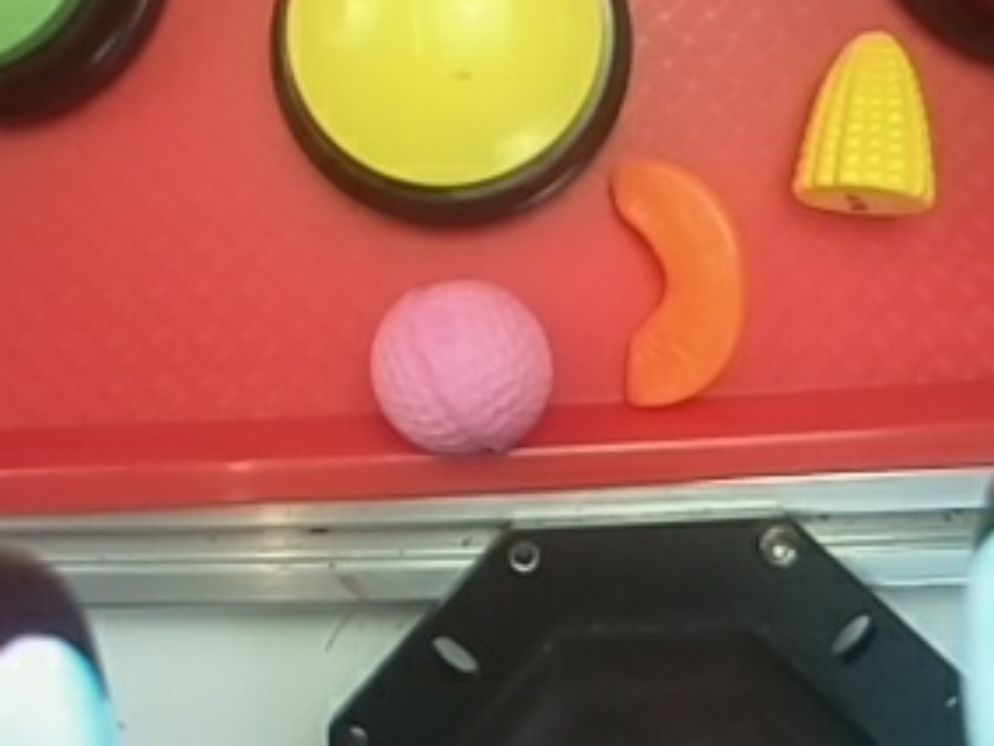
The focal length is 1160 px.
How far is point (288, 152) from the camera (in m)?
0.290
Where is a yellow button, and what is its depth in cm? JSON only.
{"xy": [446, 29], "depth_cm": 26.1}
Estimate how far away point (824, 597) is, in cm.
26.7
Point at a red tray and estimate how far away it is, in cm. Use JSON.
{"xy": [190, 369], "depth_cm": 28.8}
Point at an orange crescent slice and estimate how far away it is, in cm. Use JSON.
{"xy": [684, 281], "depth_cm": 27.6}
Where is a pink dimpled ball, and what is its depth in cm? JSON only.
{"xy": [460, 369], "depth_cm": 25.8}
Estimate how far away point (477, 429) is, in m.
0.261
